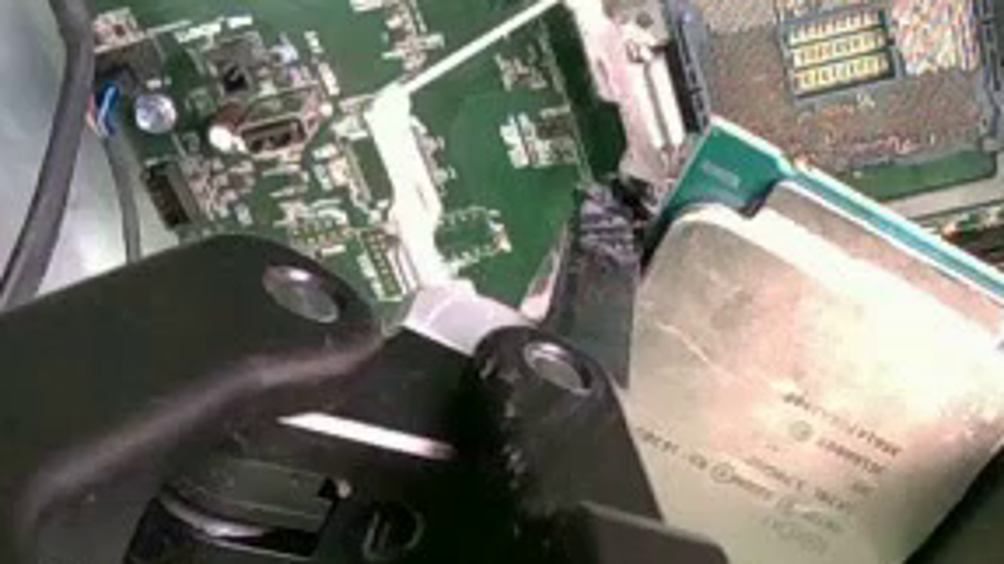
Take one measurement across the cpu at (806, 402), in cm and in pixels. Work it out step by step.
Real size ~ 4.1 cm
Edge pixels: (633, 303), (964, 493)
Size in pixels = sqrt((964 - 633)**2 + (493 - 303)**2) = 382 px
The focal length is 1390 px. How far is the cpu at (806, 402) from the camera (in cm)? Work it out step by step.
Depth = focal length * real size / size in pixels = 1390 * 4.1 / 382 = 14.9 cm
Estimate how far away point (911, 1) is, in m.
0.26
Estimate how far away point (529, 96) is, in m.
0.27
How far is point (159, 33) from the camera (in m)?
0.27
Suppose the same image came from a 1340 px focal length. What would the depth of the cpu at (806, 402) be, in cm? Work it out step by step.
Depth = focal length * real size / size in pixels = 1340 * 4.1 / 382 = 14.4 cm
